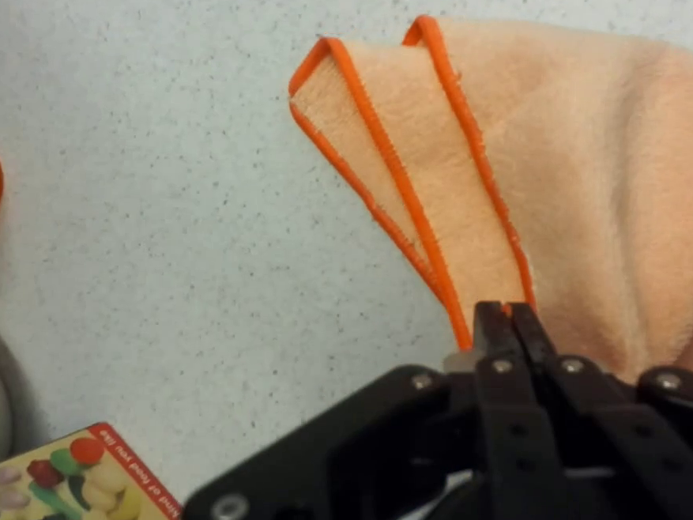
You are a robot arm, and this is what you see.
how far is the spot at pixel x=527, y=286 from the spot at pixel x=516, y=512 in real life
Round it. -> The spot at pixel x=516, y=512 and the spot at pixel x=527, y=286 sit about 13 cm from each other.
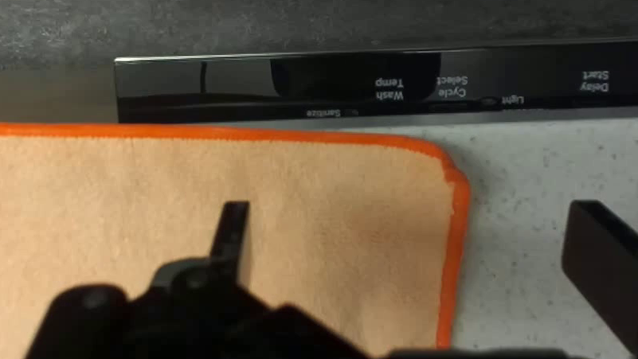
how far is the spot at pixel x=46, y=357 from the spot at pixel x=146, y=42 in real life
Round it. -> The spot at pixel x=146, y=42 and the spot at pixel x=46, y=357 sit about 108 cm from each other.
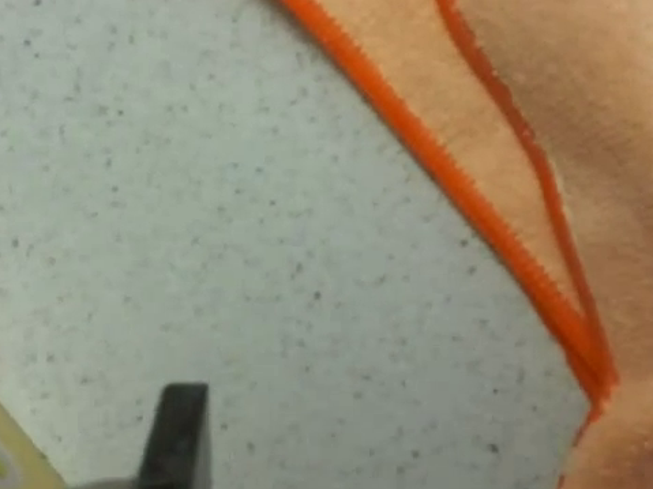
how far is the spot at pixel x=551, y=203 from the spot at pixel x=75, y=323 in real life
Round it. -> The spot at pixel x=75, y=323 and the spot at pixel x=551, y=203 sit about 13 cm from each other.
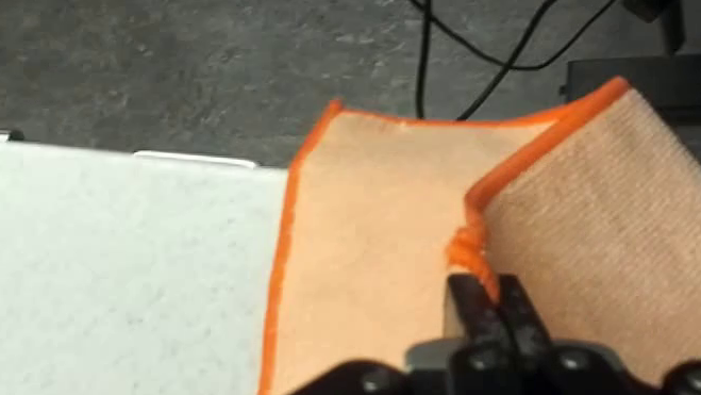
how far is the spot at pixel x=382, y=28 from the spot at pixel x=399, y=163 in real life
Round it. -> The spot at pixel x=399, y=163 and the spot at pixel x=382, y=28 sit about 112 cm from each other.
